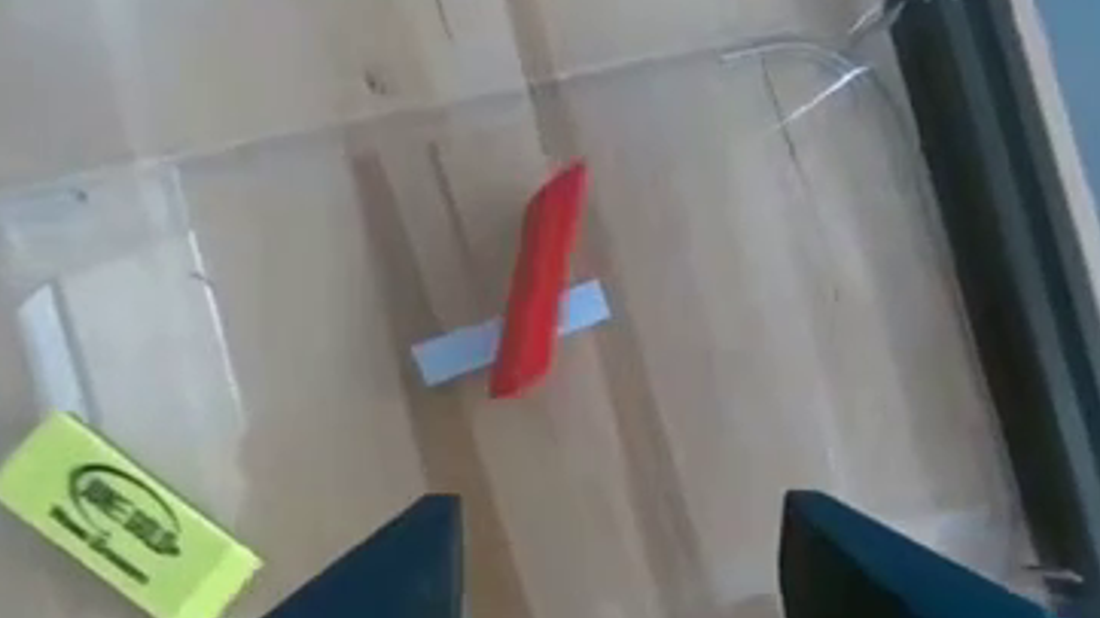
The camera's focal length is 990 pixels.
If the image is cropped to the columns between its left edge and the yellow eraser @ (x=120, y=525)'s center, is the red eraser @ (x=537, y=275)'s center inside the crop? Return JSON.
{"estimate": "no"}
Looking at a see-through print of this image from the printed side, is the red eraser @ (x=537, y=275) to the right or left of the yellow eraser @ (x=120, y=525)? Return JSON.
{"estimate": "right"}
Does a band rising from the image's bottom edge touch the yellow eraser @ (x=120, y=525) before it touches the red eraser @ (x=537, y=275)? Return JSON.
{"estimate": "yes"}
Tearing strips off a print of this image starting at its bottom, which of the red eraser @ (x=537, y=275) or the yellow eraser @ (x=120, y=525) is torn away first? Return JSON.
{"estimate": "the yellow eraser"}
